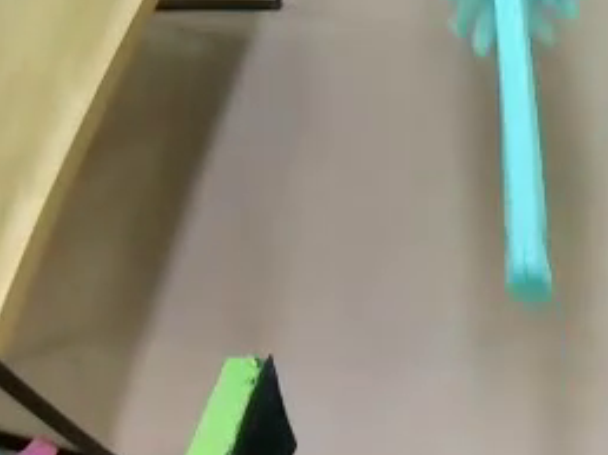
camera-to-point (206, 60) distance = 68.8 centimetres.
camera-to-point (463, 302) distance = 52.0 centimetres.
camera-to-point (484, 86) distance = 61.1 centimetres.
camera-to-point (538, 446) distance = 46.1 centimetres.
